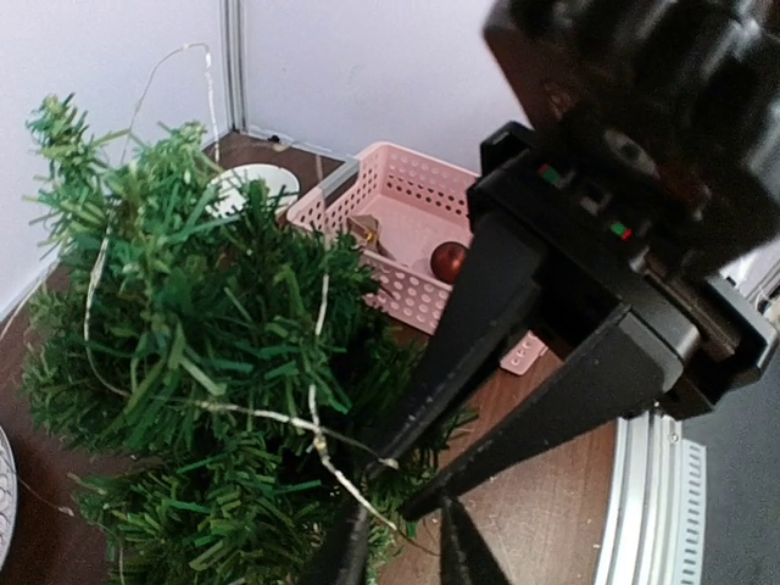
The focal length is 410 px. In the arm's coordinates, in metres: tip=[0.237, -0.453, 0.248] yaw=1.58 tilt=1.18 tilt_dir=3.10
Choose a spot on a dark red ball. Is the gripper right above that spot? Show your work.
Dark red ball: pixel (447, 258)
Where the gripper would land: (366, 582)
Offset right in the picture ≈ 0.068 m
Offset up in the picture ≈ 0.317 m
Picture right, in the arm's axes = (cos(yaw), sin(yaw)) = (cos(1.58), sin(1.58)) = (-0.009, 1.000)
Picture up, in the arm's axes = (-sin(yaw), cos(yaw)) = (-1.000, -0.009)
Move = offset right × picture right + offset up × picture up = 0.068 × (-0.009, 1.000) + 0.317 × (-1.000, -0.009) = (-0.318, 0.065) m
New position = tip + move = (0.237, -0.453) + (-0.318, 0.065) = (-0.081, -0.388) m
Distance to move = √((-0.318)² + 0.065²) = 0.325 m
Lined up (within 0.02 m)? 0.325 ≥ 0.02, so no
